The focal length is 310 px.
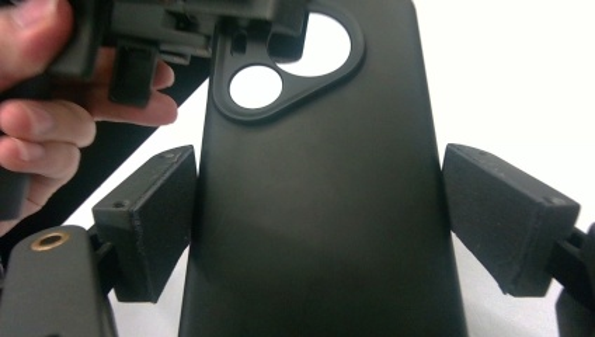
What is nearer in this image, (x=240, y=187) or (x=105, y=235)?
(x=105, y=235)

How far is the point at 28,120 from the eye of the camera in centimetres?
10.9

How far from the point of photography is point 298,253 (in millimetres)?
79

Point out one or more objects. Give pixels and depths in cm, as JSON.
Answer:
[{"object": "case", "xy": [323, 267], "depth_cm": 7.8}]

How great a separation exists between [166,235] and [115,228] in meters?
0.013

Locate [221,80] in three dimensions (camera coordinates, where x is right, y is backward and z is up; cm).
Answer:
(-2.4, -9.6, 2.8)

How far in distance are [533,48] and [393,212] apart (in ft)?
0.679

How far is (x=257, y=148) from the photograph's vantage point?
0.292 ft

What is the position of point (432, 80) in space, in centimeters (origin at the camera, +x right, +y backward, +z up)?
(10.4, -23.2, 6.7)

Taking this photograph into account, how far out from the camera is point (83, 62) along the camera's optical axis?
108mm

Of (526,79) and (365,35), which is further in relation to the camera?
(526,79)

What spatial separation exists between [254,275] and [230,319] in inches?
0.45

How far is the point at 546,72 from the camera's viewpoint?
190mm

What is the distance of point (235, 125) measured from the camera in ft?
0.301

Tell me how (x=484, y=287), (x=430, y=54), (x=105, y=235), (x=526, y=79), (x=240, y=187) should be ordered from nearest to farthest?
(x=105, y=235), (x=240, y=187), (x=484, y=287), (x=526, y=79), (x=430, y=54)

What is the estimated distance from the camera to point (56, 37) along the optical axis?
0.105 m

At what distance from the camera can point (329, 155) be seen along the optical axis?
0.088 m

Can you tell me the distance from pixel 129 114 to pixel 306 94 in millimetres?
93
